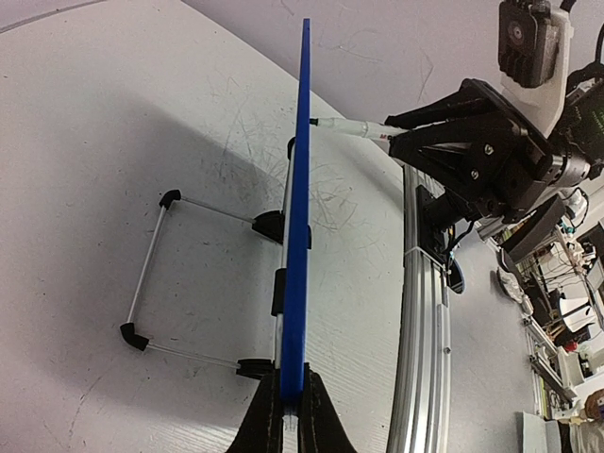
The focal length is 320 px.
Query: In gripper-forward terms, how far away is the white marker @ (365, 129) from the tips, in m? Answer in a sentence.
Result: The gripper's remaining advance to be level with the white marker @ (365, 129) is 0.123 metres.
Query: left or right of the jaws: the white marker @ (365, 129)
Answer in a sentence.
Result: The white marker @ (365, 129) is positioned to the gripper's right.
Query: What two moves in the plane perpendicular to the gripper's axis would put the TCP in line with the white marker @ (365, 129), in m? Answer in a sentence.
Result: The in-plane displacement from the gripper axis to the white marker @ (365, 129) amounts to 0.041 metres right and 0.058 metres up.
